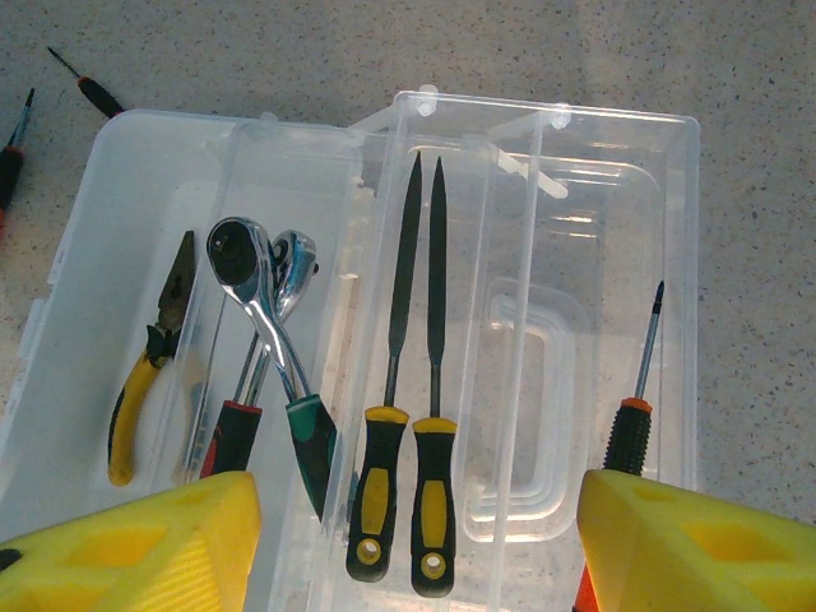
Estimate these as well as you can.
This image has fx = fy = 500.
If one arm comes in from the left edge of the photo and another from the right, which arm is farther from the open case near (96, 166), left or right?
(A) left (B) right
B

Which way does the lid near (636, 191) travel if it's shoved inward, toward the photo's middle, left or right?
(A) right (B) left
B

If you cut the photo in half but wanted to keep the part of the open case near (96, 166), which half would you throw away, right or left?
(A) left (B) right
B

